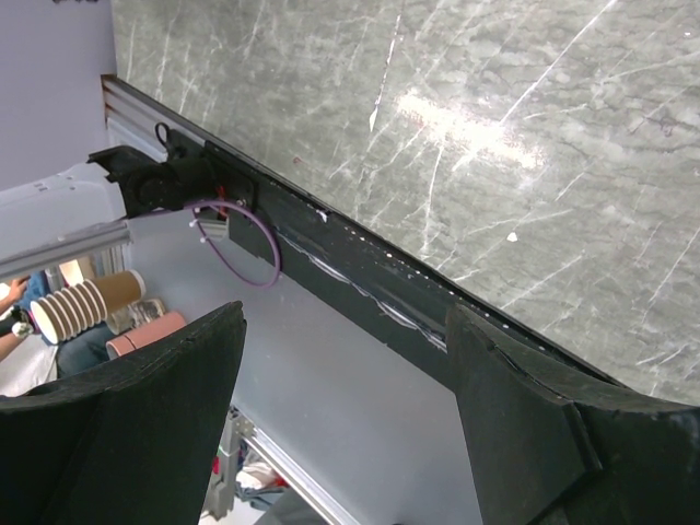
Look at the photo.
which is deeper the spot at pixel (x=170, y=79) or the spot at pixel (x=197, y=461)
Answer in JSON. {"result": "spot at pixel (x=170, y=79)"}
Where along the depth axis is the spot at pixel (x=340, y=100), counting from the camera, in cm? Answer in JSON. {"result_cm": 44.8}
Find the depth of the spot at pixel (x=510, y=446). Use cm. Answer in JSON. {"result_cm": 8.7}
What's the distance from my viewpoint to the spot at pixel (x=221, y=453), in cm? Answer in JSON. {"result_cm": 92.5}
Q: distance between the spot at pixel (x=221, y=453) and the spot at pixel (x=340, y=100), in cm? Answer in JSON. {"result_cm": 80.4}
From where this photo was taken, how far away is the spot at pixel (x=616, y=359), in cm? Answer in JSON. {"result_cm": 36.6}
